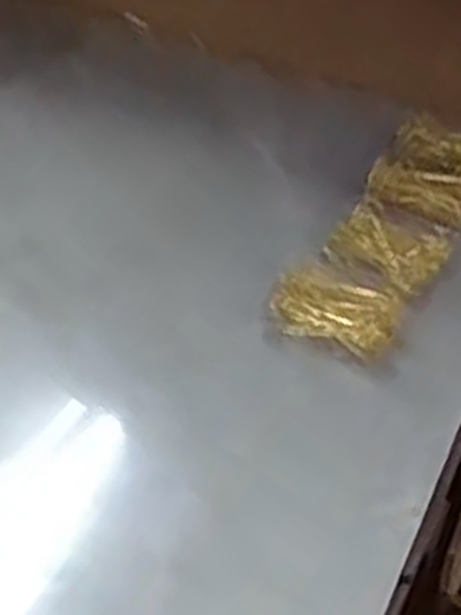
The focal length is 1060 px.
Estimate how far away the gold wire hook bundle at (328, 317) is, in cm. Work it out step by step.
Edges: (274, 288), (394, 339)
Physical size ≈ 7.2 cm
Size in pixels = √((394 - 274)² + (339 - 288)²) = 130 px
Distance = focal length × physical size / size in pixels = 1060 × 7.2 / 130 = 58.7 cm
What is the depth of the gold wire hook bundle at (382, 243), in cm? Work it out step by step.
Edges: (342, 221), (439, 273)
Physical size ≈ 6.3 cm
Size in pixels = √((439 - 342)² + (273 - 221)²) = 110 px
Distance = focal length × physical size / size in pixels = 1060 × 6.3 / 110 = 60.7 cm
